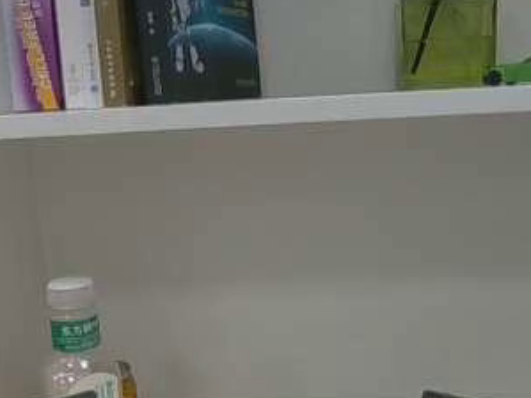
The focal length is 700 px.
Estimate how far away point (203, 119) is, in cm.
49.0
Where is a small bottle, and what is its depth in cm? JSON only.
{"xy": [77, 315], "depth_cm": 55.2}
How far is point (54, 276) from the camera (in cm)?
69.5
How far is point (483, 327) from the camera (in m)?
0.735
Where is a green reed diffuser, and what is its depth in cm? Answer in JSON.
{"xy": [448, 25], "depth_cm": 64.0}
